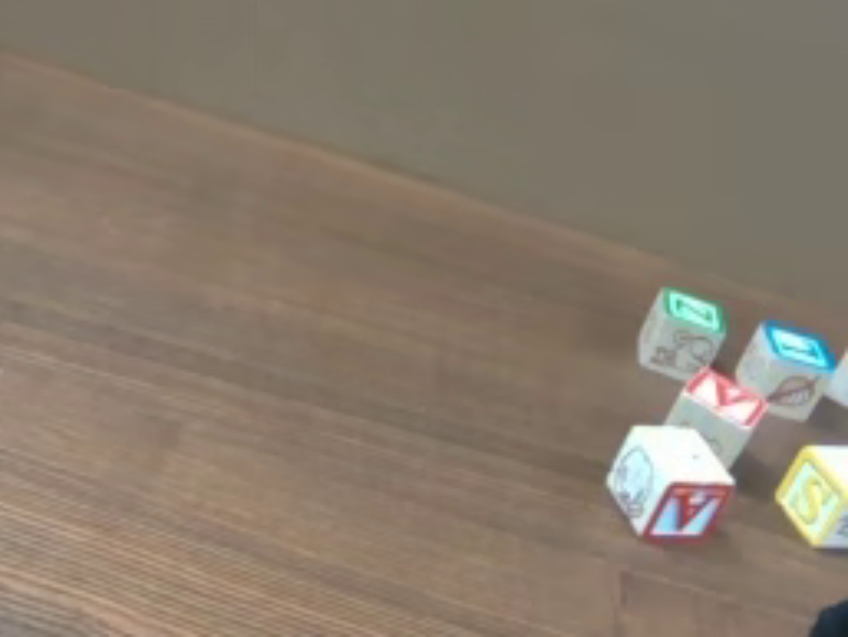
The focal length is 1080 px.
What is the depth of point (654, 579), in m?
0.38
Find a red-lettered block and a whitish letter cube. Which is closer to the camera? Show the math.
Red-lettered block: at (720, 407), depth ~ 43.4 cm
Whitish letter cube: at (668, 480), depth ~ 38.5 cm
Compare the depths: 38.5 < 43.4
Closer to the camera: whitish letter cube
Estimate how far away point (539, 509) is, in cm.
39.2
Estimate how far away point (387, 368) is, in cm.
44.7
